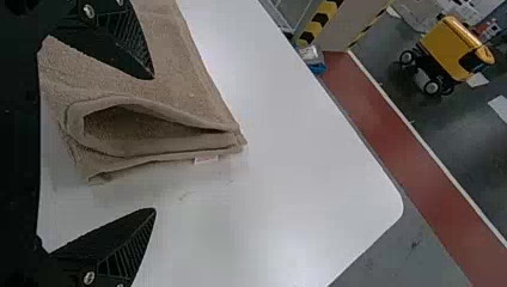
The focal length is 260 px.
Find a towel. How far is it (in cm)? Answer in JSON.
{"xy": [134, 122], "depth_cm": 24.7}
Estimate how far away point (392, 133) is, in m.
2.339
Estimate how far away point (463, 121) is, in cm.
347.7
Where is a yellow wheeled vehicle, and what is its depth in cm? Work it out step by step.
Position in the image: (450, 55)
Endpoints: (425, 34), (465, 81)
Apparent size = √((465 - 425)² + (81 - 34)²) = 62 px
Actual size ≈ 77.2 cm
Distance from the camera = focal length · actual size / apparent size = 260 · 77.2 / 62 = 323.7 cm
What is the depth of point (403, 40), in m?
4.395
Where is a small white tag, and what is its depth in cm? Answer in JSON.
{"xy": [209, 158], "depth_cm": 27.7}
